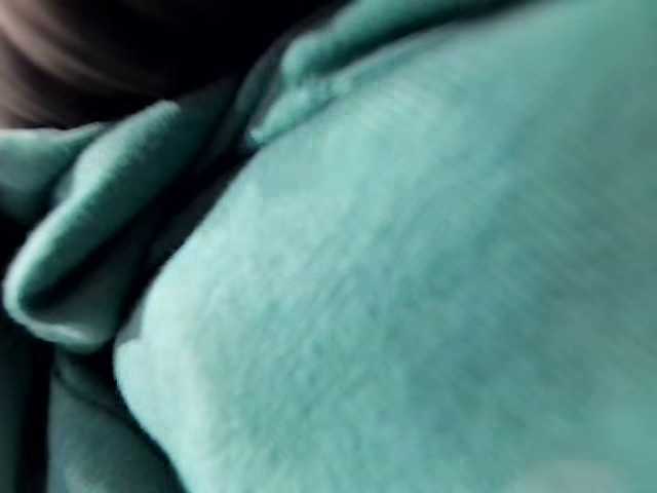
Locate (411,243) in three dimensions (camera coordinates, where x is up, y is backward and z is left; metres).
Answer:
(0.002, -0.034, -0.010)

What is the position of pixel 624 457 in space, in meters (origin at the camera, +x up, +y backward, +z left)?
(-0.025, -0.037, -0.038)

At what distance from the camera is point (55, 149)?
0.172ft

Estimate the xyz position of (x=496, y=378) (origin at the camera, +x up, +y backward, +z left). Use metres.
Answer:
(-0.012, -0.030, -0.017)

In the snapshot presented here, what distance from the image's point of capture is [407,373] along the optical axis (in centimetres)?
3.3

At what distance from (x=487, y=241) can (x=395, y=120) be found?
1.7 cm

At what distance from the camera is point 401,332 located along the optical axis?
3.4 centimetres

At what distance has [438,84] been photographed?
0.113 ft

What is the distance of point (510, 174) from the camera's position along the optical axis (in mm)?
31

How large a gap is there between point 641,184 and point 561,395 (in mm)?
24

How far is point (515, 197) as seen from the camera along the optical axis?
3.1 centimetres

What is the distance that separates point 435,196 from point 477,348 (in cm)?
1.6

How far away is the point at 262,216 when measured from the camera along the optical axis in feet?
0.133

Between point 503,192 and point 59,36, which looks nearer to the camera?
point 503,192

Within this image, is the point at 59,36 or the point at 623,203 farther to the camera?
the point at 59,36

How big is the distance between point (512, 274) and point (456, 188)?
0.010 m

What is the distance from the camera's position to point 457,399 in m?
0.031

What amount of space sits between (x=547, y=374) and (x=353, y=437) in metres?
0.020

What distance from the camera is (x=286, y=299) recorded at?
0.124 feet
